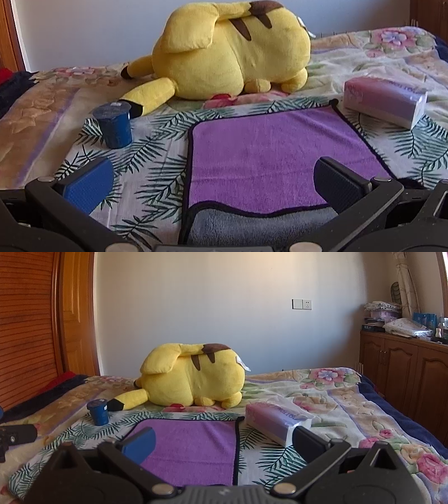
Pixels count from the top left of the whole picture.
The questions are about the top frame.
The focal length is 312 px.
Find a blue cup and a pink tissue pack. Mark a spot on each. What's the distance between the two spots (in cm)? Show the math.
Blue cup: at (115, 124), depth ≈ 47.4 cm
Pink tissue pack: at (385, 103), depth ≈ 47.9 cm
Difference in the image plane ≈ 45.1 cm
Depth difference = 47.9 − 47.4 = 0.5 cm
Total distance = √(difference in the image plane² + depth difference²) = √(45.1² + 0.5²) = 45.1 cm
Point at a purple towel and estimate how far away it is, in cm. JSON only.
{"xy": [267, 153], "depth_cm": 43.9}
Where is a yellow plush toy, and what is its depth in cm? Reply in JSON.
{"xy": [234, 61], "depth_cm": 67.5}
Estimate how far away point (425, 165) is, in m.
0.359
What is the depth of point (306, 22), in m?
1.654
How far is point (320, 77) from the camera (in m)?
0.745
